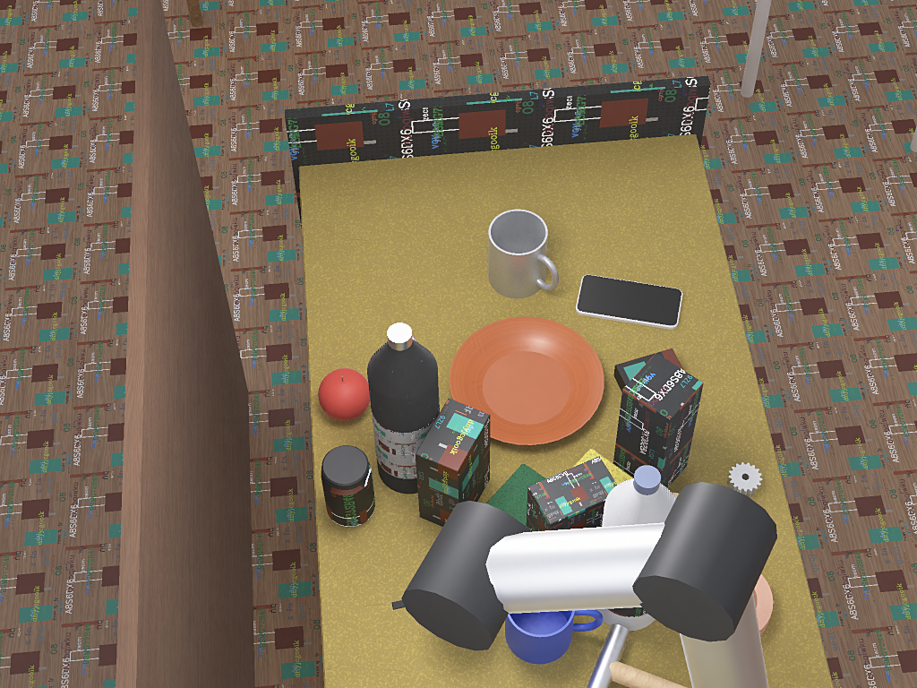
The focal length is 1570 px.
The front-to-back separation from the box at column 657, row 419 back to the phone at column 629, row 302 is 33 cm.
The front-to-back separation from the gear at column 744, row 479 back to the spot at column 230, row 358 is 60 cm.
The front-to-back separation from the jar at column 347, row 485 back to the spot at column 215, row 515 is 30 cm.
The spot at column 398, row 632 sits 200 cm from the camera.
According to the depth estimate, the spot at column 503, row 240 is 232 cm from the camera.
